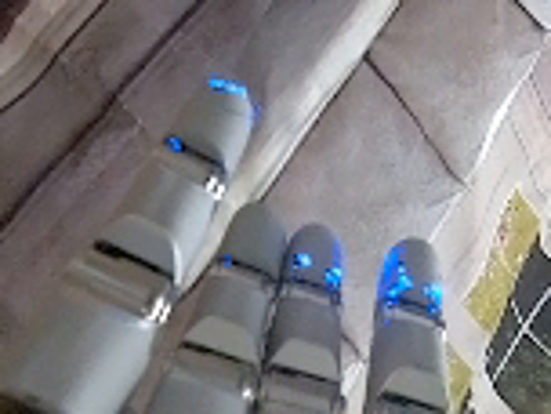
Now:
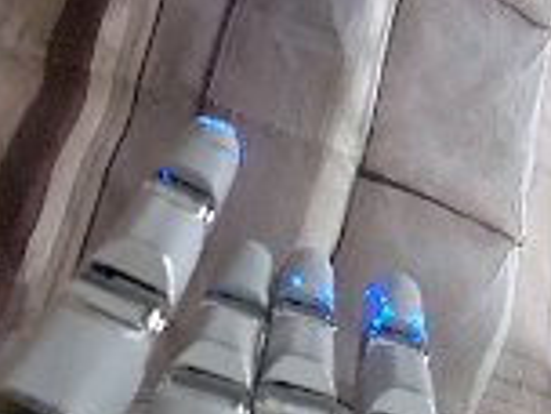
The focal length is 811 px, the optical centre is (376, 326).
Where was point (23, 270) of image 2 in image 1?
out of view
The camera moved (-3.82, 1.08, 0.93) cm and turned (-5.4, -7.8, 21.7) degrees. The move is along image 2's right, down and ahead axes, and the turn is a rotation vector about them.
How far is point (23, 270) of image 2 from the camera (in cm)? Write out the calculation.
In image 1: out of view, so can't triangulate
Estimated depth ≈ 54.1 cm
